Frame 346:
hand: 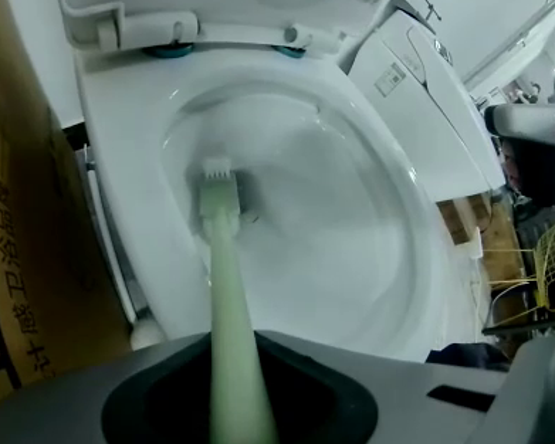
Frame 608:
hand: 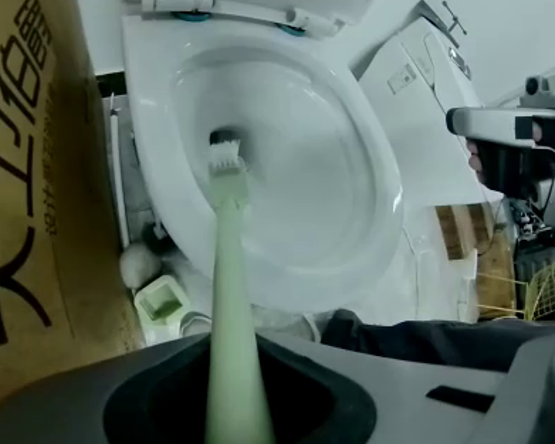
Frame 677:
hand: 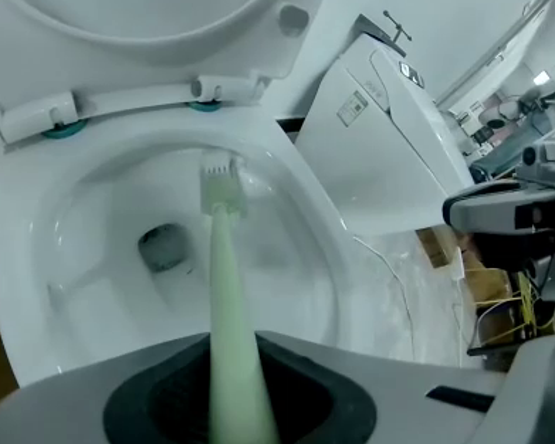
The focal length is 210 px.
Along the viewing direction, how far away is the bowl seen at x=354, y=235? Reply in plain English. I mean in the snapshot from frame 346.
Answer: Depth: 0.325 metres.
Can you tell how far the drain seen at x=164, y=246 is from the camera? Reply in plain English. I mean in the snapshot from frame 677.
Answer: Looks like 0.380 metres.
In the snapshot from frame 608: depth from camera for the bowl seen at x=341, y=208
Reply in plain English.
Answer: Around 0.347 metres.
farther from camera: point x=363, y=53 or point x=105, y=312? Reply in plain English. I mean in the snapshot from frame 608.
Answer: Point x=363, y=53 is more distant.
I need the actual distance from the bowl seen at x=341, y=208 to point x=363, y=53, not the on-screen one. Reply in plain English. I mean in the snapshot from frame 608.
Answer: Approximately 0.767 metres.
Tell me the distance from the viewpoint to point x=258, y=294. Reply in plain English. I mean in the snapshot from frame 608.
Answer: About 0.177 metres.
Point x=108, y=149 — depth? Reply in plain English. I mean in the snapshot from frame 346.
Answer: Around 0.112 metres.
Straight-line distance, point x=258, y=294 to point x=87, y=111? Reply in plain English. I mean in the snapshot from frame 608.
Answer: They're about 0.459 metres apart.
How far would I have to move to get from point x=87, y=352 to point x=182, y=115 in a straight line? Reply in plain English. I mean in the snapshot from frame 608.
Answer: Around 0.317 metres.
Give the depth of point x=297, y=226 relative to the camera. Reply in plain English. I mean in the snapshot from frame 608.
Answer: Its depth is about 0.348 metres.
